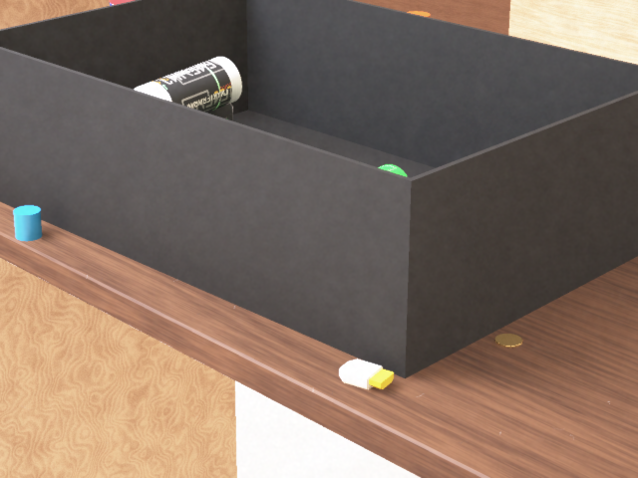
Am I right that the cylinder seen at (27, 223) is wider than 0.04 metres?
No

How long is the plug seen at (365, 374) at its longest point in m? Number only.
0.04

Distance, the coin seen at (508, 341) to the plug seen at (365, 374) in m? Number only.
0.15

